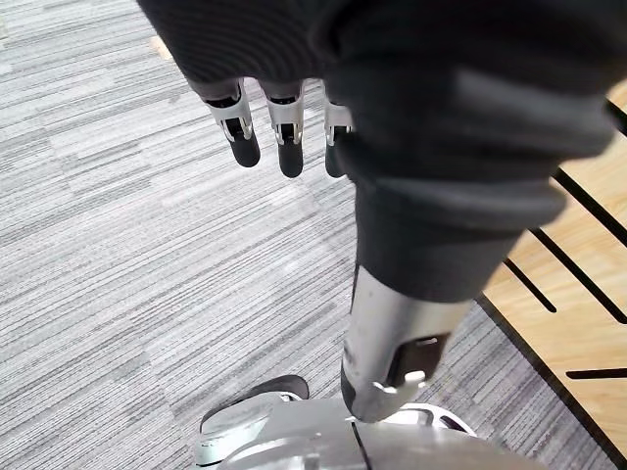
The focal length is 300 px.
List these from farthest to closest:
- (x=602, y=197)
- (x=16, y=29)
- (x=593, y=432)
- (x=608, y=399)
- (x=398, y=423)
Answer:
(x=16, y=29), (x=593, y=432), (x=608, y=399), (x=602, y=197), (x=398, y=423)

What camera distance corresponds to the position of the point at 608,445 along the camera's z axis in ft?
2.034

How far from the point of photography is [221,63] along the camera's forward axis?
0.077 metres

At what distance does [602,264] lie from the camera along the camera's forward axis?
16.65 inches

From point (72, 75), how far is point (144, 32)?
0.906 ft

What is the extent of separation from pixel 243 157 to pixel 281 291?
0.518 meters

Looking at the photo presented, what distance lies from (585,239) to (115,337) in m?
0.815

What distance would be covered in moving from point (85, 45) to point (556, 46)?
1.306 metres

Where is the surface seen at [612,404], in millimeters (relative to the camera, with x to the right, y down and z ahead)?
(511, 283, 513)

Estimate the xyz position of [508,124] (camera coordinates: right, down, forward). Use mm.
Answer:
(28, -18, 45)

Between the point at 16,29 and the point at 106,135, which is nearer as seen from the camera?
the point at 106,135

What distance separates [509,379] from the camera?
25.64 inches

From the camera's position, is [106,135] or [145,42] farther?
[145,42]

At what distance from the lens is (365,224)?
0.064 meters

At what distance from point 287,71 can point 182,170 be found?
2.580 ft

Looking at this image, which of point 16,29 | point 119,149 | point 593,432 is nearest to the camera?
point 593,432

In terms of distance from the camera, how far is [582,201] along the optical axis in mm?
405

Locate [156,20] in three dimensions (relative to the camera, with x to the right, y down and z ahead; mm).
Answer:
(-39, -53, 70)

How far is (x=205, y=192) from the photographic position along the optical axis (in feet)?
2.450

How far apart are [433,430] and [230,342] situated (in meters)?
0.519

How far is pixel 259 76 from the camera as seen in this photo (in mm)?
81

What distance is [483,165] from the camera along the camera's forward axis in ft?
0.162

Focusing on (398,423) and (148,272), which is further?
(148,272)
